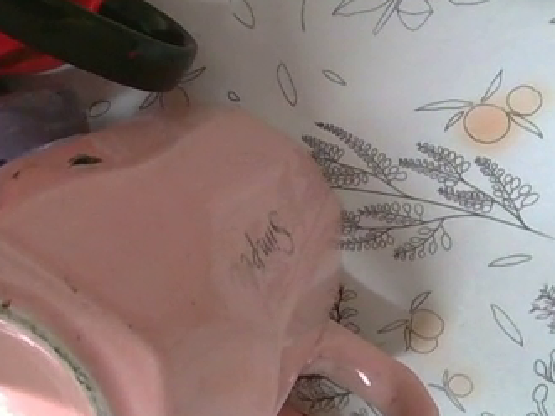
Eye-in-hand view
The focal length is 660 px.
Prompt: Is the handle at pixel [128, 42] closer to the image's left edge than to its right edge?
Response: yes

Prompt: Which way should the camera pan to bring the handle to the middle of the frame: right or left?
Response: left

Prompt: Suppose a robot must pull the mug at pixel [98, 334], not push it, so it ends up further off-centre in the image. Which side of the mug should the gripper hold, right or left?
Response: left

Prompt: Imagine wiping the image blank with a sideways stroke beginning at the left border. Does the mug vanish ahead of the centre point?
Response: yes

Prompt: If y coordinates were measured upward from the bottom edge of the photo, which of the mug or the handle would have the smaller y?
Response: the mug

